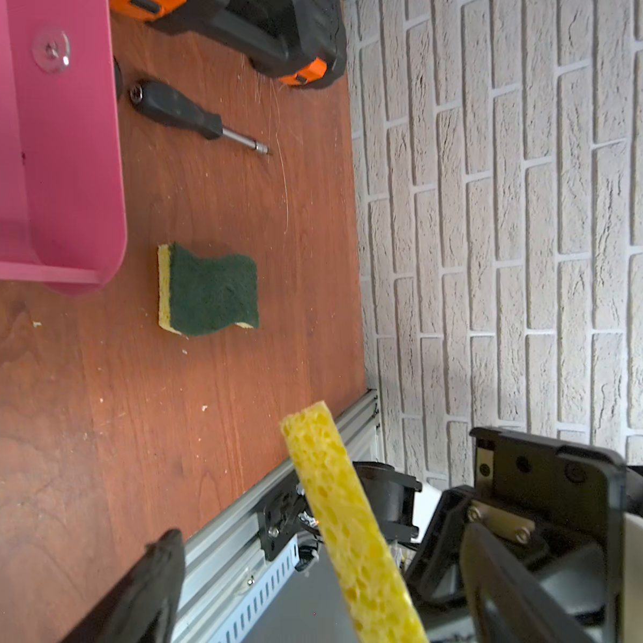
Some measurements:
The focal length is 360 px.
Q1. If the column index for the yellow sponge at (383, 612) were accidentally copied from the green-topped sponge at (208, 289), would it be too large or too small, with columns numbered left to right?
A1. too small

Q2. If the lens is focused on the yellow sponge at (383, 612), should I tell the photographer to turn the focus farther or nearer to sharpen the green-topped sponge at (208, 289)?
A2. farther

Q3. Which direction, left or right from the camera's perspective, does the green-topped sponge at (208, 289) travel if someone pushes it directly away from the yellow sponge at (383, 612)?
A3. left

